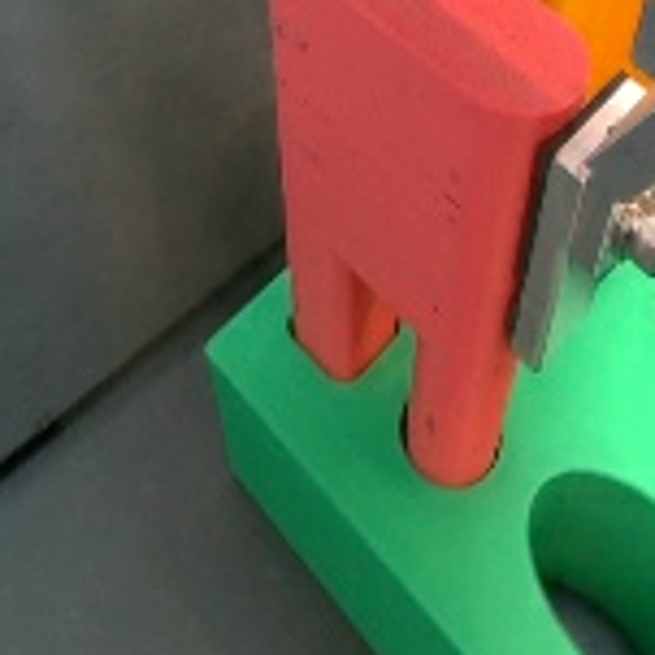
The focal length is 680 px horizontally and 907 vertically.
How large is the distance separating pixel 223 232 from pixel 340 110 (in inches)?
5.22

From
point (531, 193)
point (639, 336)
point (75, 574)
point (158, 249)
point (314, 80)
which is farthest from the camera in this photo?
point (158, 249)

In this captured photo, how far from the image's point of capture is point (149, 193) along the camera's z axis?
250 millimetres

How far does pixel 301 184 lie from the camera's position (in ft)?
0.533

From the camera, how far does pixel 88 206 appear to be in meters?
0.240

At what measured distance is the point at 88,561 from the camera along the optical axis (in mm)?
219

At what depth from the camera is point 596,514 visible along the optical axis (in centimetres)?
17.8

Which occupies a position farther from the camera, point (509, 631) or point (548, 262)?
point (509, 631)

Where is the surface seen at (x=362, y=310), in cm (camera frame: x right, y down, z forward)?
(0.9, -0.3, 17.9)

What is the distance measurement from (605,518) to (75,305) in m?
0.177

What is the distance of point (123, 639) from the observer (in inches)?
8.11

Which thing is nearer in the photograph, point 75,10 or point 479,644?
point 479,644

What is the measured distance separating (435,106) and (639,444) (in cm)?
9.9

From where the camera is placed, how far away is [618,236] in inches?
4.29

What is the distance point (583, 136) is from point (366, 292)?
78mm

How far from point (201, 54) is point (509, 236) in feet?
0.557

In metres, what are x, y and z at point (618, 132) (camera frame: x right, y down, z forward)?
(0.045, -0.023, 0.101)

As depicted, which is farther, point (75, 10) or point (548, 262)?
point (75, 10)

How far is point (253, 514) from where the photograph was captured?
0.736ft

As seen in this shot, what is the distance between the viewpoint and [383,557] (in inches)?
6.33

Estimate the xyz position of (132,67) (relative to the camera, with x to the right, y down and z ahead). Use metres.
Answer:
(-0.069, -0.069, 0.246)

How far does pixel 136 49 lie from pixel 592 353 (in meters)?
0.173

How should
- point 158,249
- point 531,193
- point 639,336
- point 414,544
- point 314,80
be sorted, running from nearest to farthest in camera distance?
1. point 531,193
2. point 314,80
3. point 414,544
4. point 639,336
5. point 158,249
